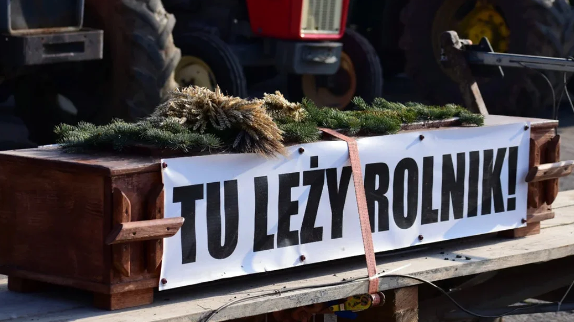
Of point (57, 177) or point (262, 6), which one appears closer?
point (57, 177)

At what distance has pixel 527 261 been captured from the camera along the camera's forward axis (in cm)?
295

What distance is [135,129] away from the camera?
2497 mm

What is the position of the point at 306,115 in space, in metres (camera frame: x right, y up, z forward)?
(0.05, 0.13, 2.84)

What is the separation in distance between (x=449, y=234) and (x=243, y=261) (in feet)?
2.40

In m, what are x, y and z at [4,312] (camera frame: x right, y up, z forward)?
(-0.63, -0.34, 2.29)

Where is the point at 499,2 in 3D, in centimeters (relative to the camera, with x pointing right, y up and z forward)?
(174, 129, 832)

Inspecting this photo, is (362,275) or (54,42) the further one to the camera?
(54,42)

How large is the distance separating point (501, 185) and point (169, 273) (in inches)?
46.2

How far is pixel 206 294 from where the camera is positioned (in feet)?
8.09

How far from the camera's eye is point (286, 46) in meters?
7.34

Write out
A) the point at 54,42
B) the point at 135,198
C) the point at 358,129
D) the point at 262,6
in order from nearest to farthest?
the point at 135,198, the point at 358,129, the point at 54,42, the point at 262,6

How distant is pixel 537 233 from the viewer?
127 inches

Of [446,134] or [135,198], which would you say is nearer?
[135,198]

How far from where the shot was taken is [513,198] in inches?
123

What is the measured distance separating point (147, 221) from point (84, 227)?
145mm

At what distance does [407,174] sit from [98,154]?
2.89 feet

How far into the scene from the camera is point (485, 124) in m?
3.09

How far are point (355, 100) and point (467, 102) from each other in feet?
2.77

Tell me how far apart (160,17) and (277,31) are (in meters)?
1.59

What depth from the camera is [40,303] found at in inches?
93.2

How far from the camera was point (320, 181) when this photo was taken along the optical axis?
2.63 m

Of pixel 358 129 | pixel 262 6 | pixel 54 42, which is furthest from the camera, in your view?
pixel 262 6
